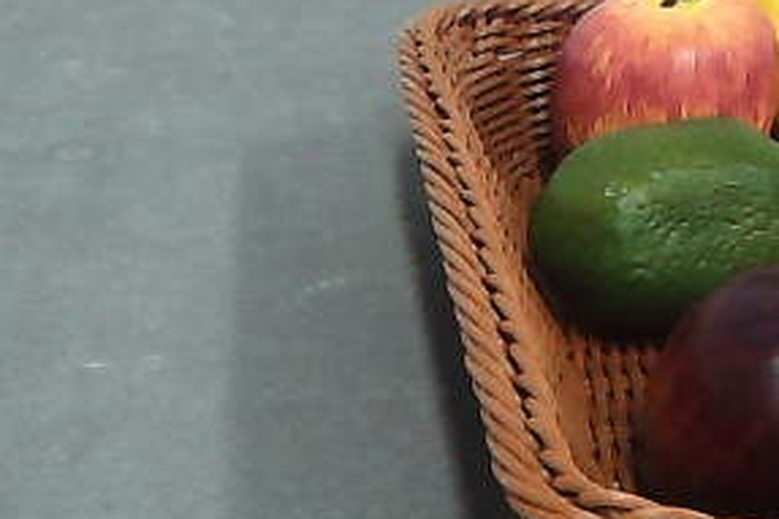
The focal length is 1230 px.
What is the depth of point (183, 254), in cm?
42.3
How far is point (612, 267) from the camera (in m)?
0.324
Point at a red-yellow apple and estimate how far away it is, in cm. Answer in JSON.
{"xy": [679, 50], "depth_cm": 36.2}
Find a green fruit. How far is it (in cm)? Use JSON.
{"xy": [650, 213], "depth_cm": 31.9}
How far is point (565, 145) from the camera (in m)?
0.394
